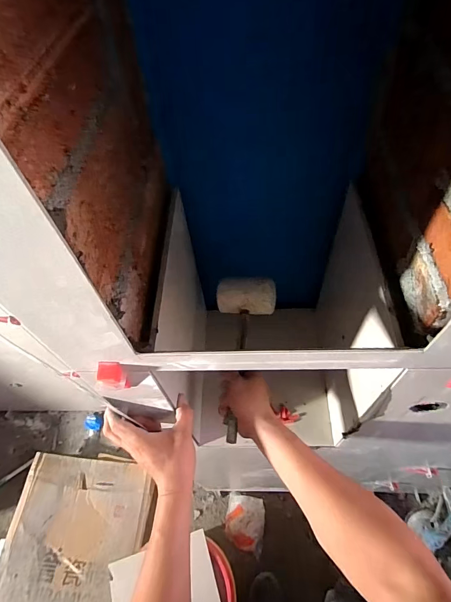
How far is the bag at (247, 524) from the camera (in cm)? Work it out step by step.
Edge pixels: (245, 494), (245, 552)
Actual size ~ 21.2 cm
Size in the image = 552 - 494 = 58 px
Focal length ~ 350 px
Depth = focal length * actual size / size in the image = 350 * 21.2 / 58 = 127.9 cm
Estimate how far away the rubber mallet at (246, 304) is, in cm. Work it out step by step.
Edge pixels: (235, 278), (235, 443)
Actual size ~ 27.9 cm
Size in the image = 443 - 278 = 165 px
Depth = focal length * actual size / size in the image = 350 * 27.9 / 165 = 59.2 cm
